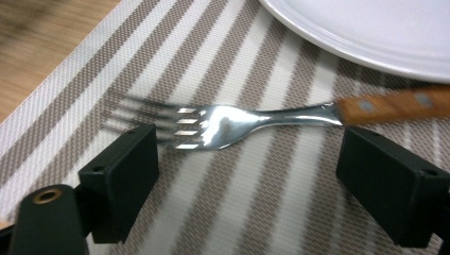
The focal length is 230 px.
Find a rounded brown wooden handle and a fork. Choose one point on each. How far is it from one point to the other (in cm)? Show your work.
Rounded brown wooden handle: at (422, 103), depth ≈ 11.0 cm
Fork: at (210, 126), depth ≈ 11.3 cm
Difference in the image plane ≈ 10.3 cm
Depth difference = 11.3 - 11.0 = 0.3 cm
Distance = √(difference in the image plane² + depth difference²) = √(10.3² + 0.3²) = 10.3 cm
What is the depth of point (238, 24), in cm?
14.8
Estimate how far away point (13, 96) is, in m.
0.123
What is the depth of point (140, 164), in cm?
7.6
